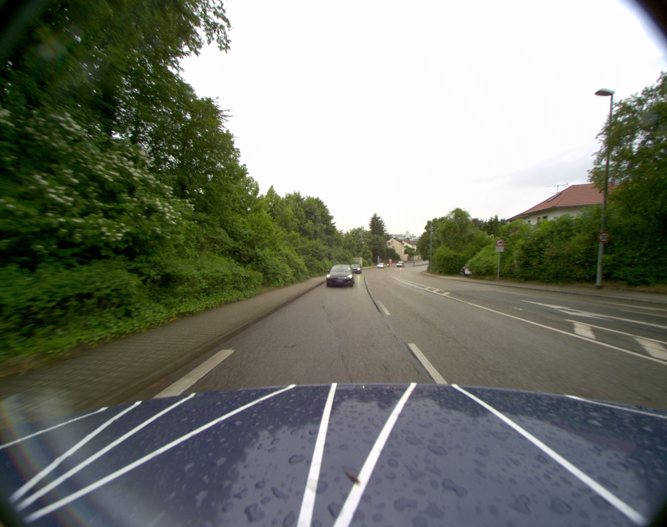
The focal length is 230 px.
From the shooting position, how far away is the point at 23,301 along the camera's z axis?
3.36 meters

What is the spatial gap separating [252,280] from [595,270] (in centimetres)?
1824

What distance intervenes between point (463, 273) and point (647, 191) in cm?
2267

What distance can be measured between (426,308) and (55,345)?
9.12 metres

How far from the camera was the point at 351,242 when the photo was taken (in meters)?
71.7

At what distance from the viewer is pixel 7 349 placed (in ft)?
10.5

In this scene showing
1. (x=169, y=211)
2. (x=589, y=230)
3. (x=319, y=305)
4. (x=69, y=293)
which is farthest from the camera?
(x=589, y=230)

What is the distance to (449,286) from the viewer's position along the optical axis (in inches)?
711

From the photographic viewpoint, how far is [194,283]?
21.8ft

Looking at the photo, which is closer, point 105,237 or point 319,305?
point 105,237

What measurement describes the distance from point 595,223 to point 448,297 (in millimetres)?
9852

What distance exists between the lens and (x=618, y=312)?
8029mm

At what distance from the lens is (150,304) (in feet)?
18.9

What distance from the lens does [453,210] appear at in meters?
38.0

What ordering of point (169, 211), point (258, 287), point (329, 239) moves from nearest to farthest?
point (169, 211), point (258, 287), point (329, 239)

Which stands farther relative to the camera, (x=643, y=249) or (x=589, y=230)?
(x=589, y=230)

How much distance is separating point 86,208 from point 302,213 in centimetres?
3217

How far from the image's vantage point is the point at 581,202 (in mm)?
26755

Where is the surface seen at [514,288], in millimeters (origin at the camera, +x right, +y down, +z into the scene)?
(12672, 1546, 16567)

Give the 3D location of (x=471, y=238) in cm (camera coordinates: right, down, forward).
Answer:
(2207, -449, 3786)

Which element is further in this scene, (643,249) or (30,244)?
(643,249)

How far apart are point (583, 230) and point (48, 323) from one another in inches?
838

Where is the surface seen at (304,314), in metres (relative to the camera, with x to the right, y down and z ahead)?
(-0.98, 1.55, 7.46)
